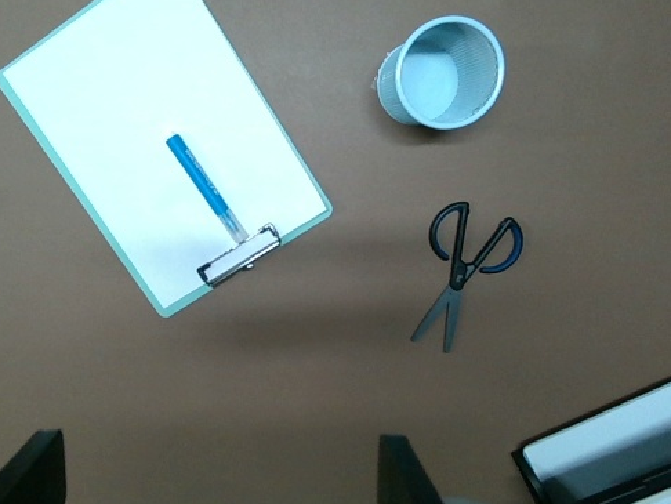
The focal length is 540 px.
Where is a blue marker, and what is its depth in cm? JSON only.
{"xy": [182, 153], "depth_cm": 54.3}
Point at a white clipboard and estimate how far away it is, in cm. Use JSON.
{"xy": [140, 71], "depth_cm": 54.1}
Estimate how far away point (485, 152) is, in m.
0.544
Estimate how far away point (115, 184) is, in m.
0.565
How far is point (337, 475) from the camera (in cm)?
62.1
